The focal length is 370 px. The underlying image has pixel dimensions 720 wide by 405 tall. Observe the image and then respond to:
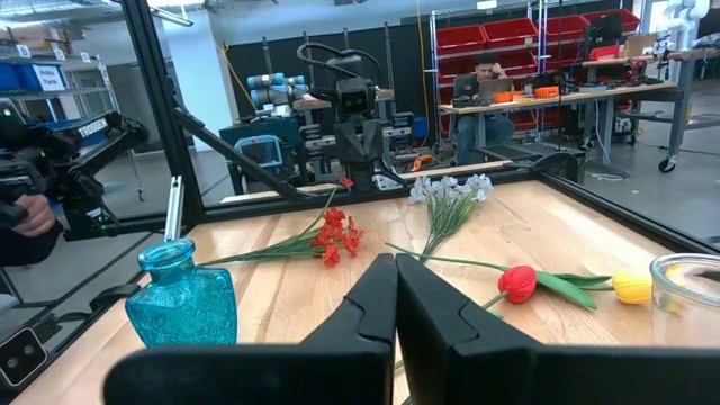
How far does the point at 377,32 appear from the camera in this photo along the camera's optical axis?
169.14 inches

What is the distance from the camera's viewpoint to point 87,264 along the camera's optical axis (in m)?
2.679

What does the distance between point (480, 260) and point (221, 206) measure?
22.15 inches

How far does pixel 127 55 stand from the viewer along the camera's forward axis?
4163 millimetres

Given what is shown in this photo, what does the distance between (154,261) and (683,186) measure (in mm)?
3734

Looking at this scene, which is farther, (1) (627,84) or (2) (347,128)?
(1) (627,84)

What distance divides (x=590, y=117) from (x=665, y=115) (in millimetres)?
639

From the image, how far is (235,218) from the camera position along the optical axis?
0.759 meters

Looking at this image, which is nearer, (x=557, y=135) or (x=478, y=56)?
(x=557, y=135)

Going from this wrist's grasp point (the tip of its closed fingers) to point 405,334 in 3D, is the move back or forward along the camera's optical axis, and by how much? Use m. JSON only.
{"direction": "back", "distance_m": 0.023}

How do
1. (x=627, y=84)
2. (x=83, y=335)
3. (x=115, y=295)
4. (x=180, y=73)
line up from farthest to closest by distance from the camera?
(x=180, y=73), (x=627, y=84), (x=115, y=295), (x=83, y=335)

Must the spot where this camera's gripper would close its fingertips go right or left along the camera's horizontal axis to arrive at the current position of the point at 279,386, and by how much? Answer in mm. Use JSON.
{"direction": "left", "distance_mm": 18}

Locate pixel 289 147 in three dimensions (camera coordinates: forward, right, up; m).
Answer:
(2.801, -0.543, 0.440)

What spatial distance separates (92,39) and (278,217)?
482.6cm

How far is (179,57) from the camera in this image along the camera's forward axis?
470.1cm

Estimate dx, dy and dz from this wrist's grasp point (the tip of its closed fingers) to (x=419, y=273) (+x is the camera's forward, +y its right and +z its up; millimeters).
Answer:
(-20, 4, 2)

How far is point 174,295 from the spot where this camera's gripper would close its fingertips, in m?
0.246

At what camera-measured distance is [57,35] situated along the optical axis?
400.7 centimetres

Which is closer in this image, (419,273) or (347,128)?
(419,273)

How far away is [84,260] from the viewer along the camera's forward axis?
2.752 metres

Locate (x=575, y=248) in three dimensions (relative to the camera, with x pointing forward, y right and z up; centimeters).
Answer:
(47.6, 28.3, -5.6)

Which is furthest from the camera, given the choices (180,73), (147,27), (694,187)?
(180,73)

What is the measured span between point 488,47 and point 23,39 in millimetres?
4933

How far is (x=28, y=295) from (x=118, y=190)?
6.524ft

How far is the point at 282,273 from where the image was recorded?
0.506m

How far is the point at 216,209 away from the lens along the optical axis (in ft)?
2.568

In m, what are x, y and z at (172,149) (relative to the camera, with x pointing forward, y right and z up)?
(0.700, -0.363, 0.108)
